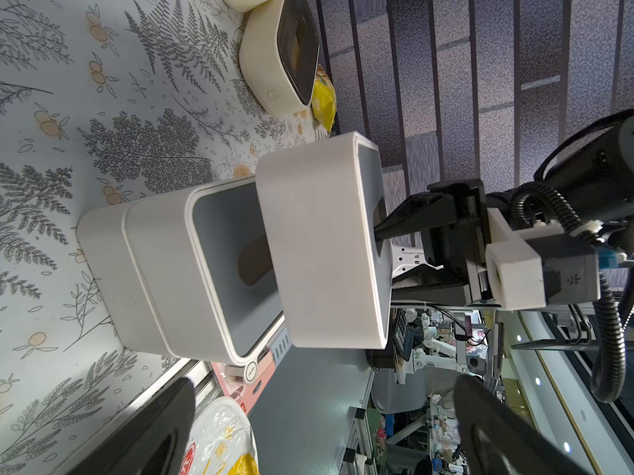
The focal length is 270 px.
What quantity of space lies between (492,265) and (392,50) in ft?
2.27

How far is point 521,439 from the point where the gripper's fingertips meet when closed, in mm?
58

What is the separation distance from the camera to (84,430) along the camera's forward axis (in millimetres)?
203

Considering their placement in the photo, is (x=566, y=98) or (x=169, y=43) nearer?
(x=169, y=43)

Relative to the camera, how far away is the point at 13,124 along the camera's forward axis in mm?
180

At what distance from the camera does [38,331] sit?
184 millimetres

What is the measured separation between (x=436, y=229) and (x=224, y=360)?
0.21 metres

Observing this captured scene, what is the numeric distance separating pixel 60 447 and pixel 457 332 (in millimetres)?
872

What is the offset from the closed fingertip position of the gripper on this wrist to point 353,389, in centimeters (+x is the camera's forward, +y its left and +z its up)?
(66.6, -10.3, -35.5)

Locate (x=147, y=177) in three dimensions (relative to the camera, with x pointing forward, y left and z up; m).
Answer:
(0.260, 0.163, 0.054)

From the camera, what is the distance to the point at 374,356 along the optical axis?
0.88m

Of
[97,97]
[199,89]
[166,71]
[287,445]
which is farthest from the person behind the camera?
[287,445]

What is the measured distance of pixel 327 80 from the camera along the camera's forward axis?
605 millimetres

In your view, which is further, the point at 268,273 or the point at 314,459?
the point at 314,459

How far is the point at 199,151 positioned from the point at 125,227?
0.17 meters

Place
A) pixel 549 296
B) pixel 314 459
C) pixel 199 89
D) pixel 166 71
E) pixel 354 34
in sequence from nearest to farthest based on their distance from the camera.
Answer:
pixel 549 296
pixel 166 71
pixel 199 89
pixel 314 459
pixel 354 34

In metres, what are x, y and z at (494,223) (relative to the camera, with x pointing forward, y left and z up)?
(0.202, -0.136, 0.010)

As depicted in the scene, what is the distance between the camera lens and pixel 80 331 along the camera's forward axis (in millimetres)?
204

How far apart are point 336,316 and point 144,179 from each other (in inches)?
8.84

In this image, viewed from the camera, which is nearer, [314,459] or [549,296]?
[549,296]

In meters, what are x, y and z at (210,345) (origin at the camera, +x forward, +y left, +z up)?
(0.183, 0.072, -0.069)

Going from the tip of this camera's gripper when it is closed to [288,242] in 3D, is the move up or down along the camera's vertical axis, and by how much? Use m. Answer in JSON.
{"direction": "up", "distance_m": 0.047}

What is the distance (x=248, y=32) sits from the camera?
0.39 metres

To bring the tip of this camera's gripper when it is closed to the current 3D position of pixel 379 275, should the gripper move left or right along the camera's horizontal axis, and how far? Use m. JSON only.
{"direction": "right", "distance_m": 0.036}

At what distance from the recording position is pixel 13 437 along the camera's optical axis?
17.1 centimetres

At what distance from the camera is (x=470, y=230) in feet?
0.71

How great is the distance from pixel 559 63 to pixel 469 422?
78.9cm
